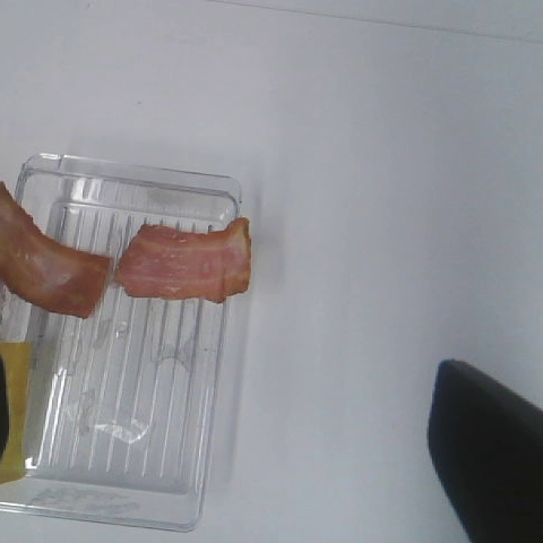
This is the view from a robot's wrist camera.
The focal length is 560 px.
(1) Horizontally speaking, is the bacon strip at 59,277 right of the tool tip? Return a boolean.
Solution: false
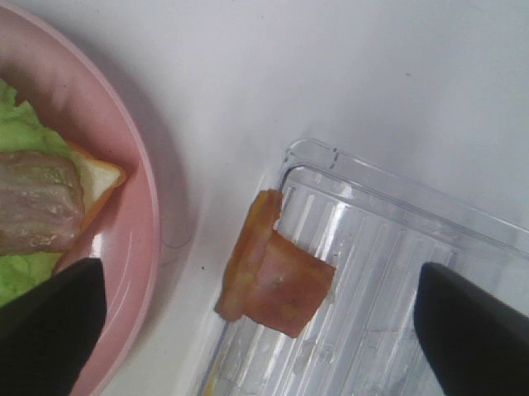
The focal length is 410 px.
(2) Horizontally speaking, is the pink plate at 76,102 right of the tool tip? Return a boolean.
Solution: false
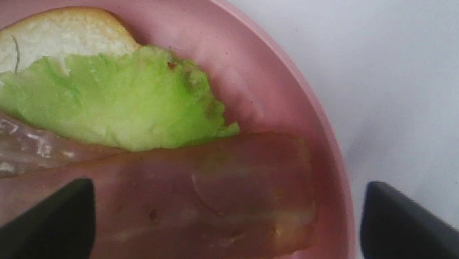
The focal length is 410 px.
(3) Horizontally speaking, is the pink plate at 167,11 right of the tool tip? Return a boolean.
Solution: false
